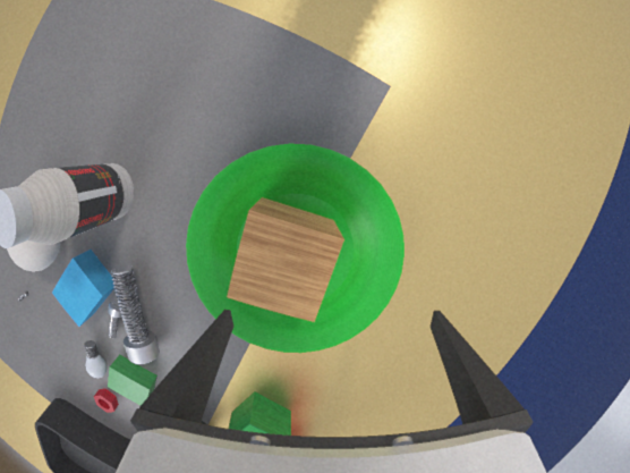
Operator: The cube @ column 284, row 260 vs the point at column 236, row 120, which is nearer the lens?
Robot: In the comparison between the cube @ column 284, row 260 and the point at column 236, row 120, the closer to the camera is the cube @ column 284, row 260.
Operator: What's the camera depth reading for the block @ column 84, row 287?
Robot: The camera's distance to the block @ column 84, row 287 comes out to 19.3 centimeters.
Operator: Compute the depth of the bolt @ column 133, row 318 in camera coordinates.
Robot: Looking through the camera, the bolt @ column 133, row 318 is about 20.7 centimeters away.
Operator: How much distance separates the camera from the plate @ column 317, row 194?
Robot: The plate @ column 317, row 194 sits 20.6 centimeters from the camera.
Operator: Depth reading at the point at column 620, row 218?
Robot: The picture puts the point at column 620, row 218 at a depth of 124.9 centimeters.
